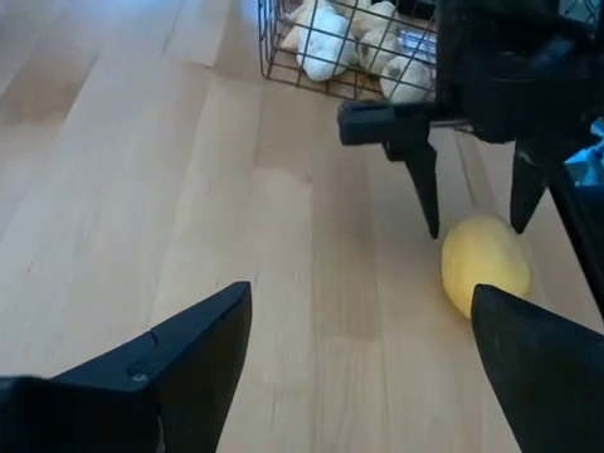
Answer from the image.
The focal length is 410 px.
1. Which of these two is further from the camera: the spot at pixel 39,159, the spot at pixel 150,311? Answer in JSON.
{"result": "spot at pixel 39,159"}
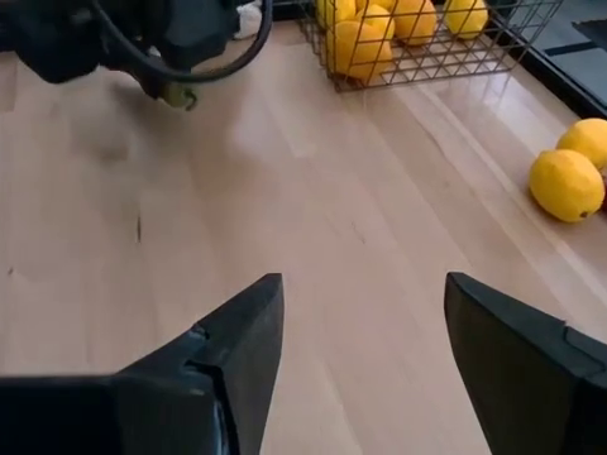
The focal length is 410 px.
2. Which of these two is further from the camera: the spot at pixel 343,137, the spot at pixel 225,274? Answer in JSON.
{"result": "spot at pixel 343,137"}
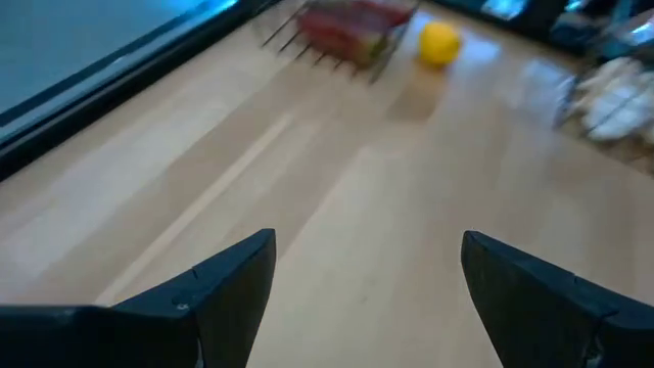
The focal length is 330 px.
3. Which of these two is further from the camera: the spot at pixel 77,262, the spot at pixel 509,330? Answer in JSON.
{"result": "spot at pixel 77,262"}
